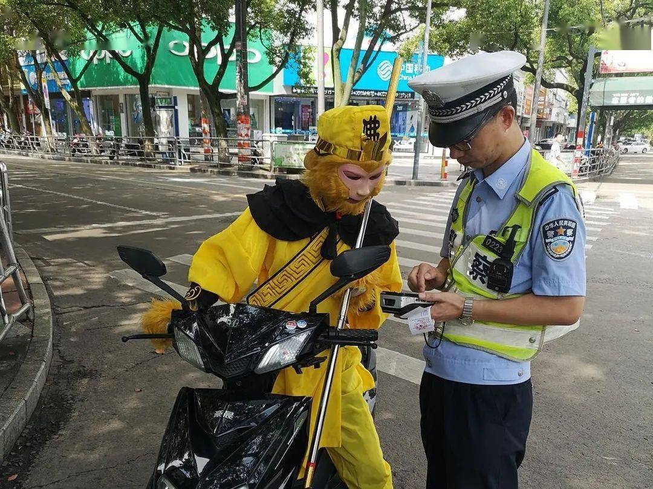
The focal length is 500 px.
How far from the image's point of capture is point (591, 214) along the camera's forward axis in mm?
11219

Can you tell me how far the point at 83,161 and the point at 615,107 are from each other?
23.5m

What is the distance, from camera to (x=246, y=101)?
17.5m

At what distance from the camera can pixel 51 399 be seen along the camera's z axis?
3.45 m

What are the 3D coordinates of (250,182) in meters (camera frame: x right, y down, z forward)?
(-2.41, -1.95, 15.88)

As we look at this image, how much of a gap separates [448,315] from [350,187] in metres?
0.63

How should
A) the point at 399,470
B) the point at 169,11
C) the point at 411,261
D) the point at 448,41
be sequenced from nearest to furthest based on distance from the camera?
the point at 399,470
the point at 411,261
the point at 169,11
the point at 448,41

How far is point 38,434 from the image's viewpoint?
3.06 metres

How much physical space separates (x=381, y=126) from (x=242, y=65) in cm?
1610

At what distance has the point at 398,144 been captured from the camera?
116ft

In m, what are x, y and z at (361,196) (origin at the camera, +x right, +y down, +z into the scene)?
(0.13, -0.18, 1.92)

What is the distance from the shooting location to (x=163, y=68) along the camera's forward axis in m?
24.8

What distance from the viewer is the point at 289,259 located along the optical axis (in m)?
1.93

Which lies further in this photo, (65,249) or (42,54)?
(42,54)

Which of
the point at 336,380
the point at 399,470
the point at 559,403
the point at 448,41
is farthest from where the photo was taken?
the point at 448,41

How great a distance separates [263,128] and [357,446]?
3104cm

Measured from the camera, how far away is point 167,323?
1.79 metres

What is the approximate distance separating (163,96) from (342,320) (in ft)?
92.2

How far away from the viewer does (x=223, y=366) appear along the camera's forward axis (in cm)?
143

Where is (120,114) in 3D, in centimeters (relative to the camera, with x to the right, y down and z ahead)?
(-1212, -765, 2961)

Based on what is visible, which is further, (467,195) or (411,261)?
(411,261)

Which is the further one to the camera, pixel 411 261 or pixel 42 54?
pixel 42 54

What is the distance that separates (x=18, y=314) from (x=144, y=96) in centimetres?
1973
